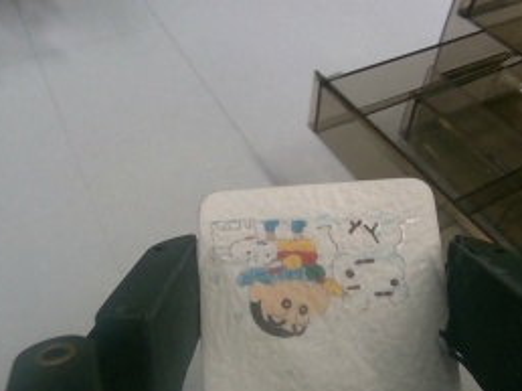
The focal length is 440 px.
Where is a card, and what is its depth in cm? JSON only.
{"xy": [328, 361], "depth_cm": 8.6}
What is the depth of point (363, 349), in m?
0.086
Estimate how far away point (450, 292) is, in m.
0.090
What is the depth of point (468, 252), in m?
0.085
